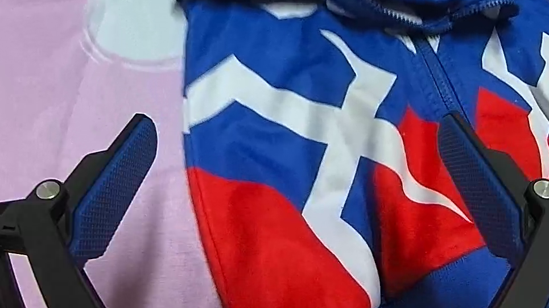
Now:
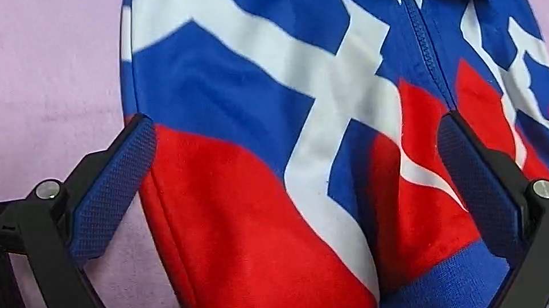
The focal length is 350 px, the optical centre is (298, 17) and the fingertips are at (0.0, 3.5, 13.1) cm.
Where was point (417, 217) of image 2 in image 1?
[417, 230]
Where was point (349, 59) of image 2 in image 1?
[353, 109]
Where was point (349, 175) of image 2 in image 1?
[362, 202]
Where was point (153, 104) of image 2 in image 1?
[204, 161]
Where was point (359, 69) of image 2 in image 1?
[361, 115]
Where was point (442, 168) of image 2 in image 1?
[448, 181]
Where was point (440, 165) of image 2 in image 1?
[446, 180]
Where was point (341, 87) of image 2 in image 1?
[349, 132]
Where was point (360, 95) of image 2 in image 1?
[365, 136]
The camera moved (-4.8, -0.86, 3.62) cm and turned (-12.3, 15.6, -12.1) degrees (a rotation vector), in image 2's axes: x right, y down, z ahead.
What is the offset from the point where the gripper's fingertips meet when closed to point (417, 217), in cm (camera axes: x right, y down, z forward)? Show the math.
In image 1: (417, 230)
Lens distortion: significant, but it mostly cancels in the depth
Corrected for the turn = (417, 230) rotated by (12.3, -15.6, 12.1) degrees = (278, 140)
Parallax in x = 278 - 417 = -139 px
Pixels from centre = 278 - 298 = -20 px
Depth = (focal length × move right - pixels from centre × move ahead) / parallax = (350 × (-4.8) - (-20) × 3.62) / (-139) = (-1680 - (-72.4)) / (-139) = -1607.6 / (-139) = 11.6 cm
Right of the camera ≈ 4.7 cm
Down from the camera ≈ 7.9 cm
Offset = (right, down, depth) - fingertips = (4.7, 7.9, 11.6) - (0.0, 3.5, 13.1) = (4.7, 4.4, -1.5) cm
Would the fingertips close on that exact spot? no
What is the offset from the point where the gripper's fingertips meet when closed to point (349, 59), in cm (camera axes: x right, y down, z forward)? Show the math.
In image 1: (353, 109)
Lens distortion: small
Corrected for the turn = (353, 109) rotated by (12.3, -15.6, 12.1) degrees = (245, 31)
Parallax in x = 245 - 349 = -104 px
Pixels from centre = 245 - 298 = -53 px
Depth = (focal length × move right - pixels from centre × move ahead) / parallax = (350 × (-4.8) - (-53) × 3.62) / (-104) = (-1680 - (-191.86)) / (-104) = -1488.14 / (-104) = 14.3 cm
Right of the camera = (x - centre x) × depth / focal length = (349 - 298) × 14.3 / 350 = 2.1 cm
Down from the camera = (y - centre y) × depth / focal length = (59 - 17) × 14.3 / 350 = 1.7 cm
Offset = (right, down, depth) - fingertips = (2.1, 1.7, 14.3) - (0.0, 3.5, 13.1) = (2.1, -1.8, 1.2) cm
Would the fingertips close on that exact spot? no
